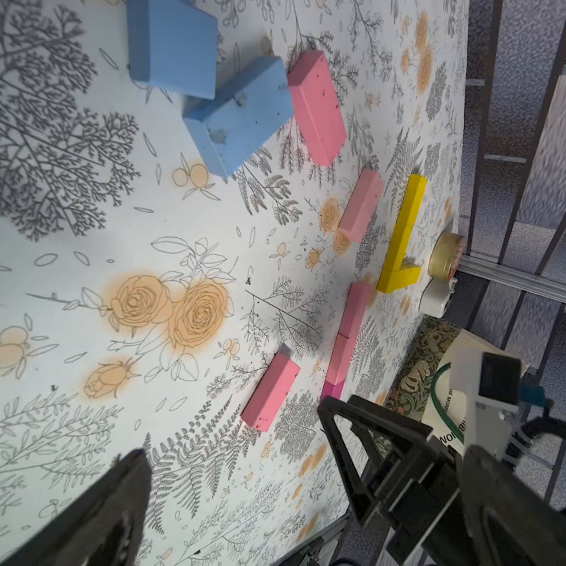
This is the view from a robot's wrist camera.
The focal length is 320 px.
- If the two objects were actually the same size, which would look smaller in the image, the pink brick near [368, 189] or the pink block near [317, 111]?
(a) the pink block
(b) the pink brick
- b
- To bring the camera into contact with one of the pink brick near [368, 189] or the pink block near [317, 111], which needs less travel?
(a) the pink block
(b) the pink brick
- a
- To line the pink block near [317, 111] up vertically with the blue brick near [232, 122] in the picture, must the pink block near [317, 111] slide to the right?
(a) yes
(b) no
- b
- Putting the pink brick near [368, 189] and the blue brick near [232, 122] in a lunchbox without changing their sideways order in the image, on which side does the pink brick near [368, 189] end up: right or left?
(a) left
(b) right
- b
